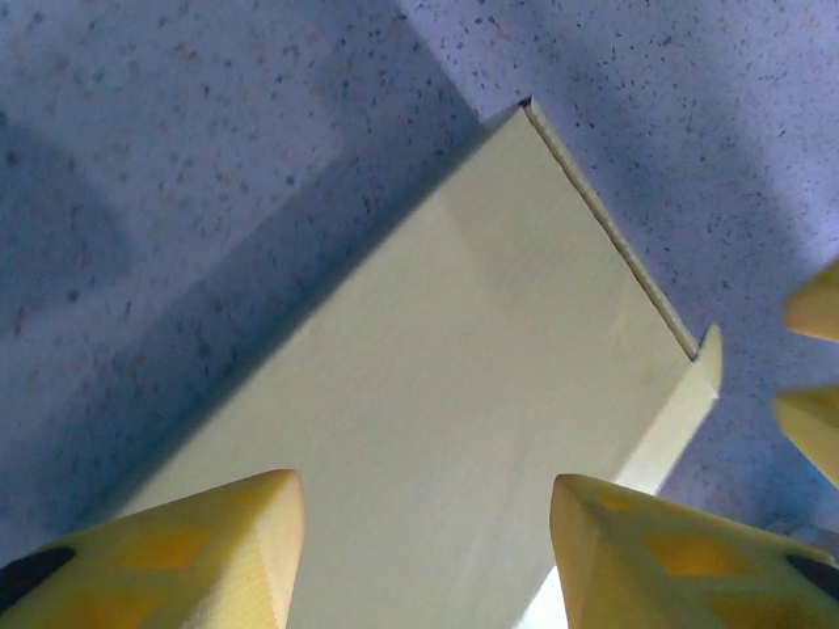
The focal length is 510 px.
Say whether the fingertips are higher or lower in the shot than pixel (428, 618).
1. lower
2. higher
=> 2.
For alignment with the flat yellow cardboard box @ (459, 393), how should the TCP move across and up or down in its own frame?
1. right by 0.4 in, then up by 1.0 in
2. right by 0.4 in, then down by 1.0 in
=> 2.
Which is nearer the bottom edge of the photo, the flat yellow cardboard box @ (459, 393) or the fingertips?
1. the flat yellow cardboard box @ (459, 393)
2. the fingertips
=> 2.
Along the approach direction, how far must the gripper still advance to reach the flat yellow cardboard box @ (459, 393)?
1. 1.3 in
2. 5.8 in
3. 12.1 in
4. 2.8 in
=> 4.
